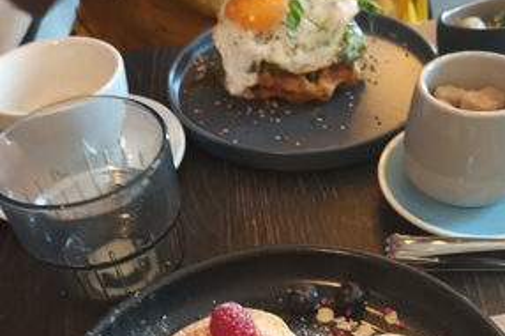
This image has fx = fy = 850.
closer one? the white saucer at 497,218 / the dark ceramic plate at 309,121 The white saucer
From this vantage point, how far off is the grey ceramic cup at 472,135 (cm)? Around 54 cm
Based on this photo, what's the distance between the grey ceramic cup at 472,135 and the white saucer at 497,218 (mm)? Around 69 mm
